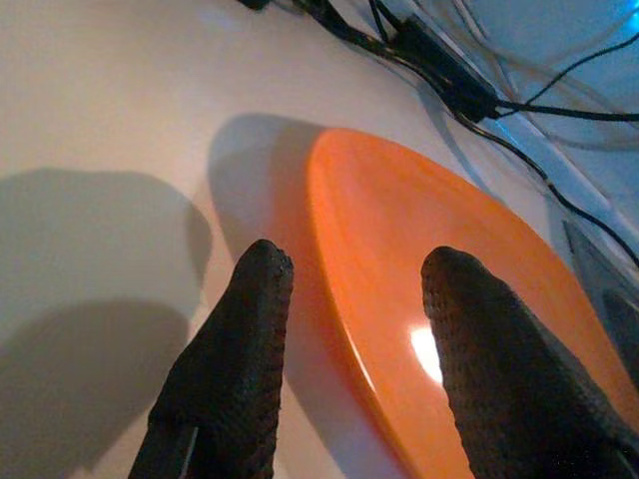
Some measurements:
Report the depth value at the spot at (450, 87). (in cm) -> 41 centimetres
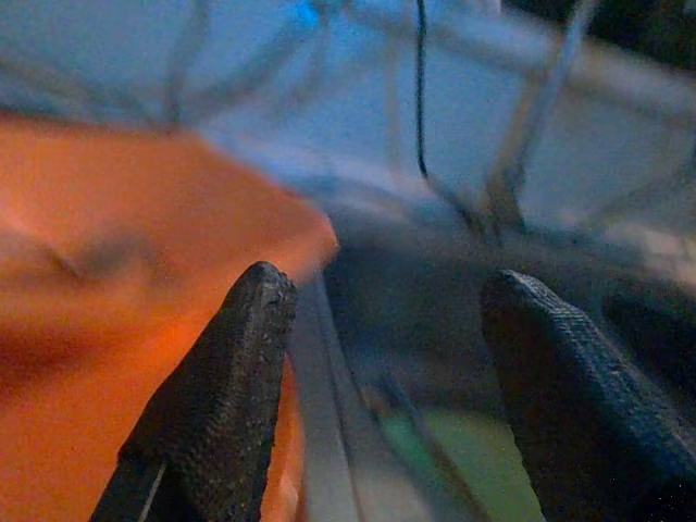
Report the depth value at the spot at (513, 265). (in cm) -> 49 centimetres
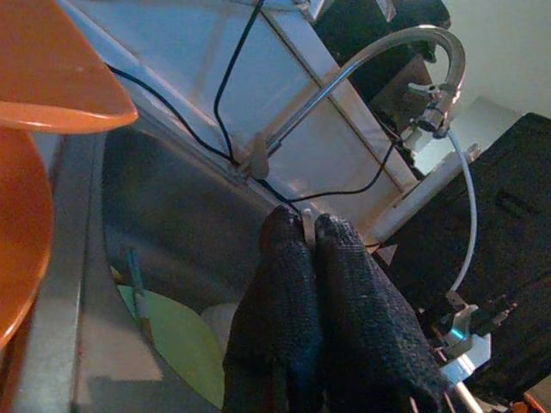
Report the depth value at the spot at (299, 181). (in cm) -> 67 centimetres
